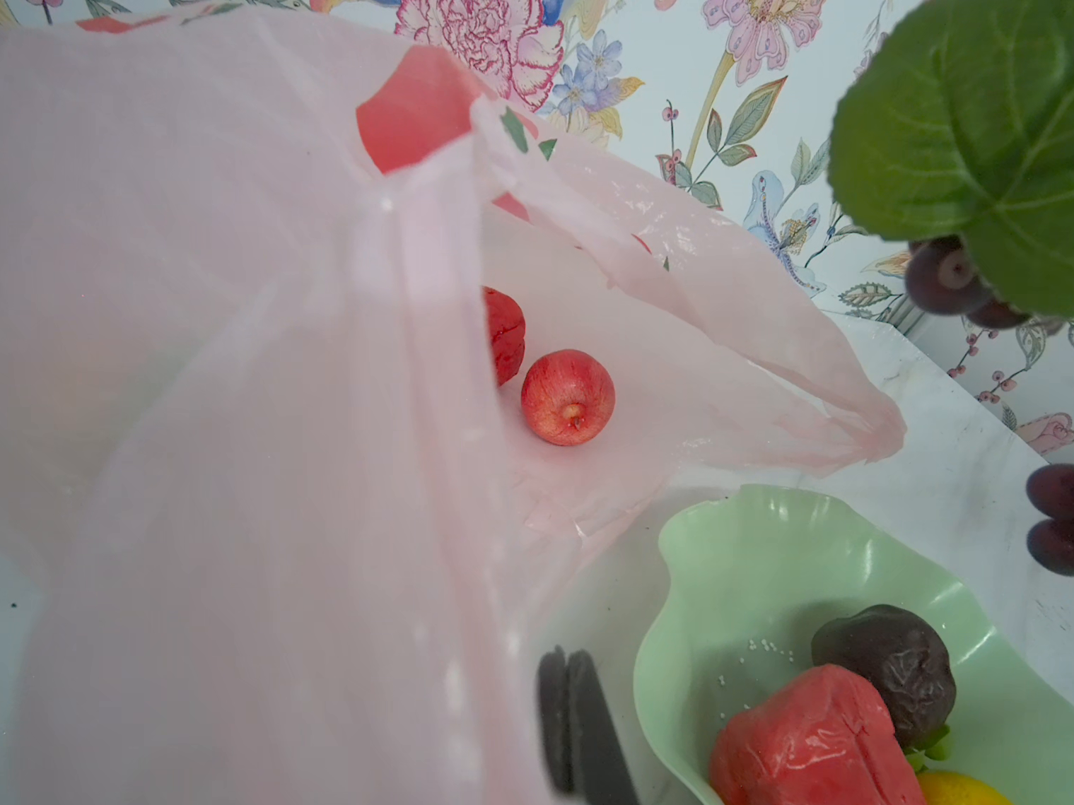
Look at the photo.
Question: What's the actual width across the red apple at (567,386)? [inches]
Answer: roughly 2.3 inches

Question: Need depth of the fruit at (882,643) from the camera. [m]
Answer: Estimated at 0.226 metres.

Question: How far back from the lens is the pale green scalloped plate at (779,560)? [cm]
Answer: About 26.6 centimetres from the camera.

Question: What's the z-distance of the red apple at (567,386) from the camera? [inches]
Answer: That's 11.7 inches.

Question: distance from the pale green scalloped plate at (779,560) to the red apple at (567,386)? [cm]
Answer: My estimate is 15.3 centimetres.

